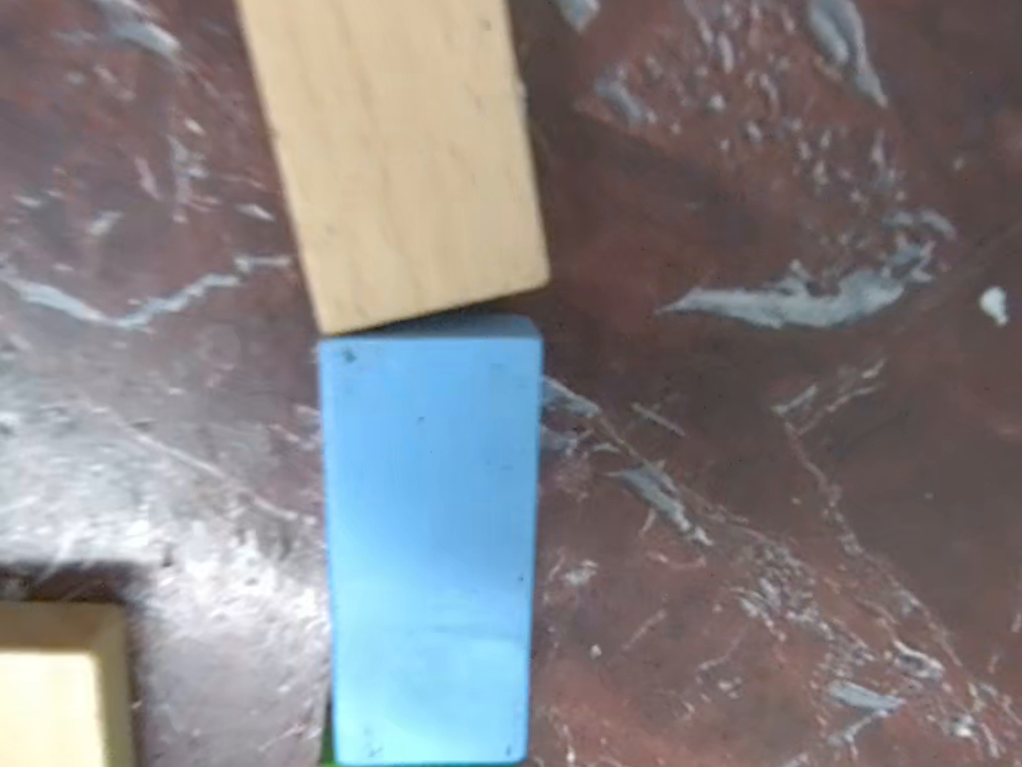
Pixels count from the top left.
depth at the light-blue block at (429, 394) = 11.6 cm
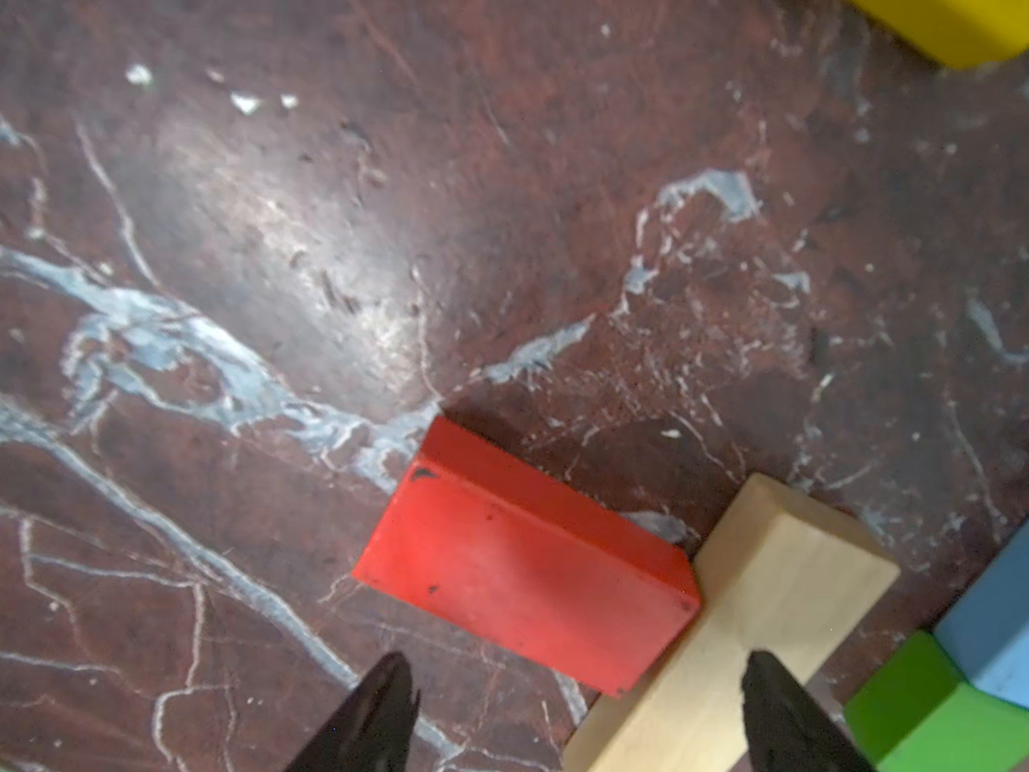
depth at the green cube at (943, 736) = 11.5 cm
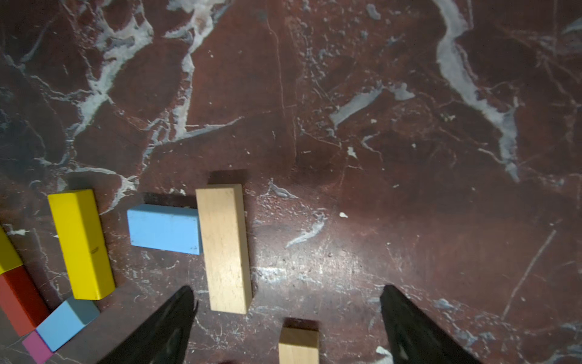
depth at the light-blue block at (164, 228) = 15.4 cm
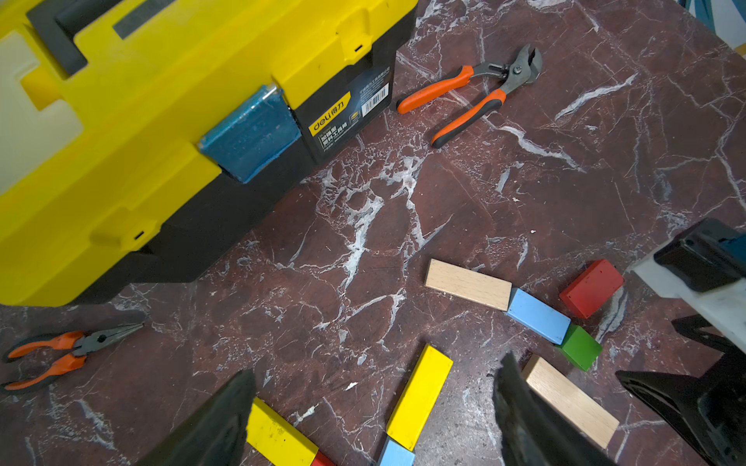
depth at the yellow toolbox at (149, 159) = 16.1 cm
